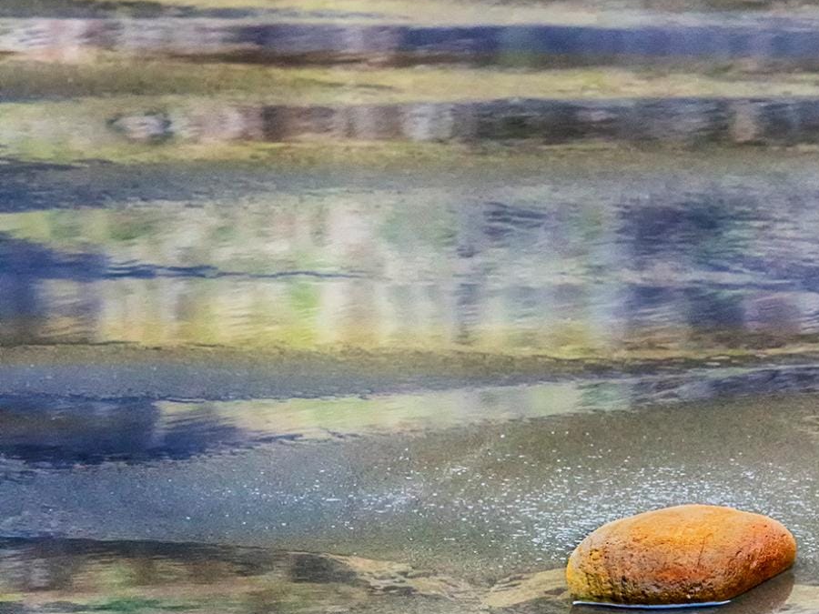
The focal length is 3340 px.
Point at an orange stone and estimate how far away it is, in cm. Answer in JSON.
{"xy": [678, 556], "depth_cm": 167.8}
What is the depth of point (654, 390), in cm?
198.7
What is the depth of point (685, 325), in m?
2.08
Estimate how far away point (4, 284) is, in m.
2.10
